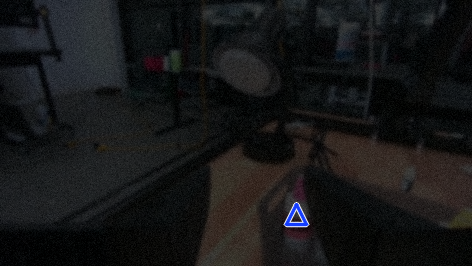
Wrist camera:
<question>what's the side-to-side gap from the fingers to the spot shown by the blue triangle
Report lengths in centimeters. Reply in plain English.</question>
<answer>Around 4.8 centimeters to the right.</answer>
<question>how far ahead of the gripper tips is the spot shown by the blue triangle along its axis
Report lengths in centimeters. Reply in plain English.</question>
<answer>10.2 centimeters more.</answer>
